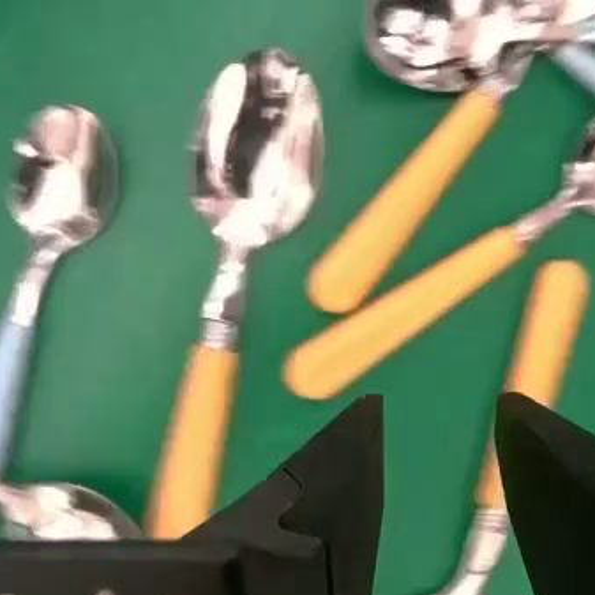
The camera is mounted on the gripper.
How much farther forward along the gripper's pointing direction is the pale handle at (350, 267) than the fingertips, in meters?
Estimated 0.097 meters.
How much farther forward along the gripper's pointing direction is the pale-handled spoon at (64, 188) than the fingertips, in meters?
Estimated 0.082 meters.
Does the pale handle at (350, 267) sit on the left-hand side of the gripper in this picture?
Yes
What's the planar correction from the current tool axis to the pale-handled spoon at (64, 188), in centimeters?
Move 10.9 centimeters to the left and 3.5 centimeters up.
